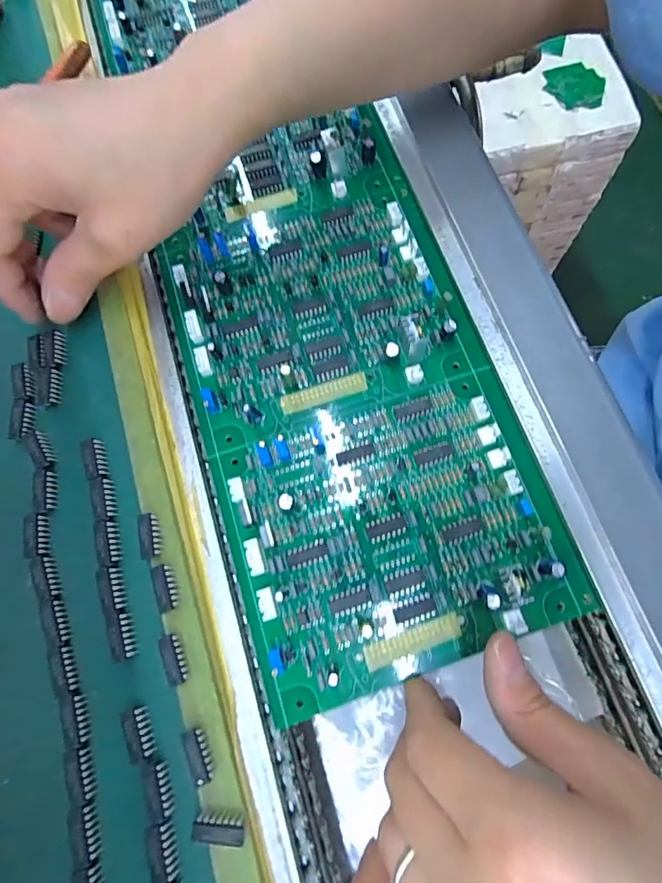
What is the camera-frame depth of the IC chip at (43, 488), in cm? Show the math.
Opposite edges: (45, 467), (45, 513)
Physical size across the view ≈ 2.1 cm
Apparent size = 513 - 467 = 46 px
Focal length ≈ 450 px
Distance from the camera = focal length · physical size / apparent size = 450 · 2.1 / 46 = 20.5 cm
